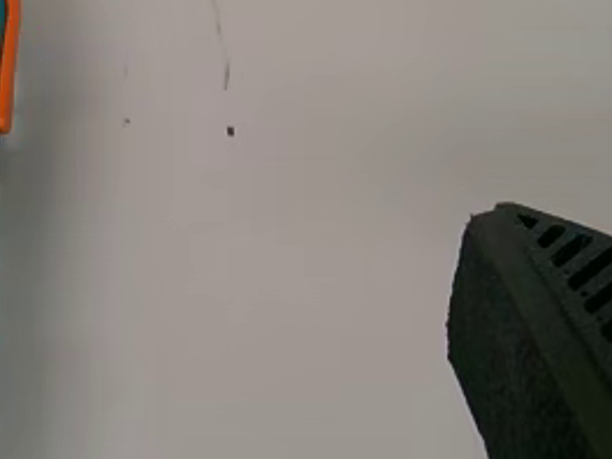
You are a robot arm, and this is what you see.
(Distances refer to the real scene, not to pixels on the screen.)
est. distance the spot at pixel (492, 19) to the spot at pixel (188, 98) ... 0.191 m
distance from the spot at pixel (42, 341) to the spot at pixel (293, 404) ... 0.126 m
measured depth of the spot at pixel (272, 170) ... 0.496 m
